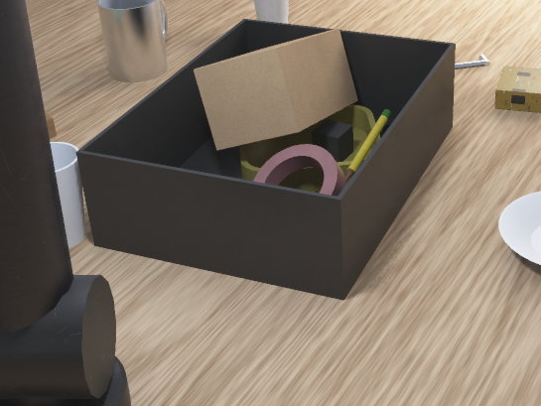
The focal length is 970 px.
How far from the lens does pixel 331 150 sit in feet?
3.925

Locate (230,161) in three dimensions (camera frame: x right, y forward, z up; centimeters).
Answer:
(-5.0, 123.4, 5.3)

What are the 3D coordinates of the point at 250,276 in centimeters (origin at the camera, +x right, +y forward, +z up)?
(-2.1, 101.5, -7.7)

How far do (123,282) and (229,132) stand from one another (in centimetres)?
22.2

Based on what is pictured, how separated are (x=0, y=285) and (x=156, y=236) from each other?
1.011 feet

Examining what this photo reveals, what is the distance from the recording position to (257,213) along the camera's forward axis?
0.967 m

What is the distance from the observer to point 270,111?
1.102 meters

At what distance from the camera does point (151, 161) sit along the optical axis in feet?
3.821

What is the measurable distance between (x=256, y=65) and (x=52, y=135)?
36.9 cm

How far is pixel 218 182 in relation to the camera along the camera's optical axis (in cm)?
96.8

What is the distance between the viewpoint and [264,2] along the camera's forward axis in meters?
1.553

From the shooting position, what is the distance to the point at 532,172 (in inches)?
45.91

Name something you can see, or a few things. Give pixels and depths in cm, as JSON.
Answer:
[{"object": "pen", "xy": [367, 143], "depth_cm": 114.9}, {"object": "hex key", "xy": [473, 64], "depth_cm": 143.4}, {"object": "mug", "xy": [134, 34], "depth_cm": 142.8}]

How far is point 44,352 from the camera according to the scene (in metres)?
0.763

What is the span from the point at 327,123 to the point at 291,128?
0.423 ft
